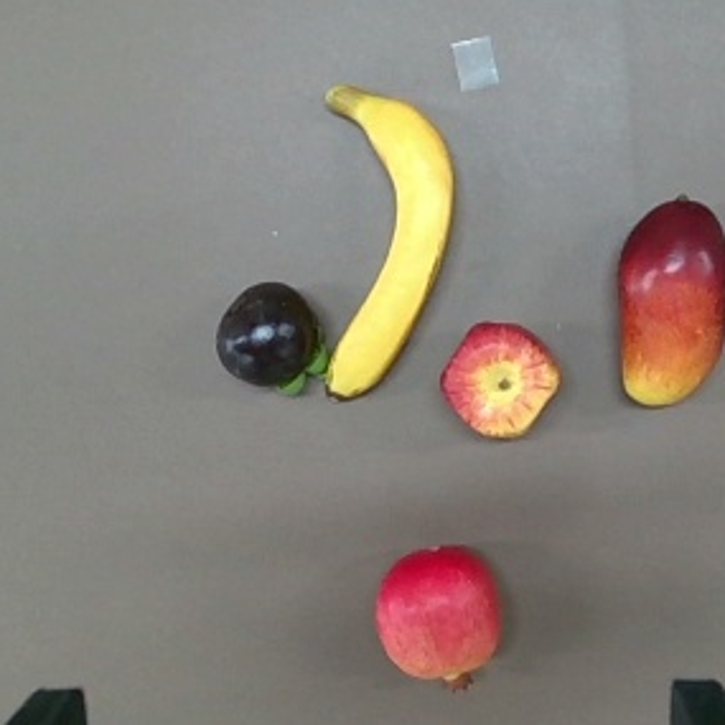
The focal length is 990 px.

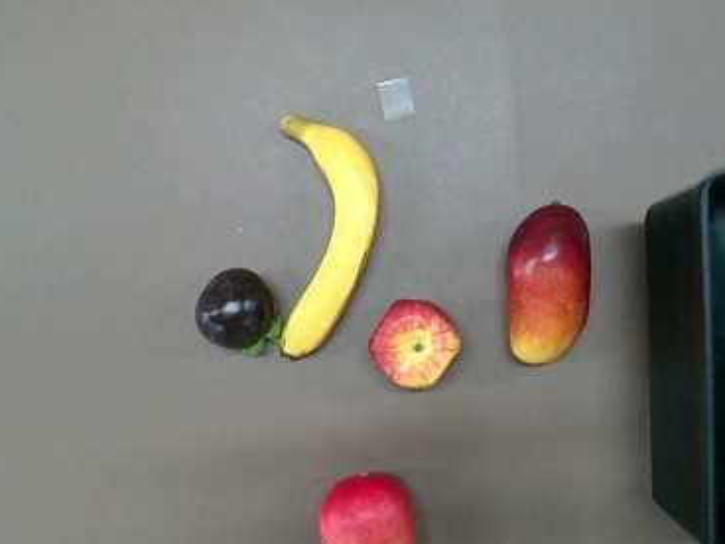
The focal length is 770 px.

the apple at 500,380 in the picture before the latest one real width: 6.1 centimeters
